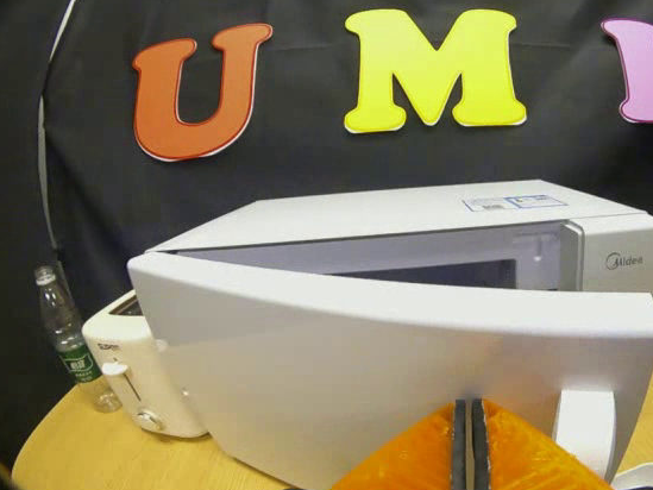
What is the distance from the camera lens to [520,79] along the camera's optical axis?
0.583 metres

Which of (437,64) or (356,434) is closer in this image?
(356,434)

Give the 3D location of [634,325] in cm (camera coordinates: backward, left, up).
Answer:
(-9.1, -9.7, -3.2)

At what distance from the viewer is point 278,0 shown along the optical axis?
0.603 m

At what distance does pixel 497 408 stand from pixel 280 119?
2.079 ft

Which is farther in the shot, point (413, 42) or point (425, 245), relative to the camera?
point (413, 42)

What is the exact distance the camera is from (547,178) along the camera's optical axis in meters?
0.608

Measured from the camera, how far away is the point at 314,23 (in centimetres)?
60.9

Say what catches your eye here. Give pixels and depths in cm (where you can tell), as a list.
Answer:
- handle [586,428]: 9.0 cm
- white microwave [435,220]: 26.3 cm
- white toaster [139,374]
- plastic bottle [66,334]

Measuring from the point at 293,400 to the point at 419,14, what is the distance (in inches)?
28.50

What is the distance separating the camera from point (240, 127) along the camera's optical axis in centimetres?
65.3

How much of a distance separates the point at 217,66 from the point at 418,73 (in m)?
0.385

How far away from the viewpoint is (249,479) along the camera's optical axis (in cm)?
29.5

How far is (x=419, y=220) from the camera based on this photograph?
269 mm

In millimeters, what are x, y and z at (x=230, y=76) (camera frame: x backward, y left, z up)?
(-637, 210, 338)

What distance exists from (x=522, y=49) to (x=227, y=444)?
0.817 m

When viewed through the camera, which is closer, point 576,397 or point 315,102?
point 576,397

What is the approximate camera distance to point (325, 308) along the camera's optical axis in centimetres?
15.0
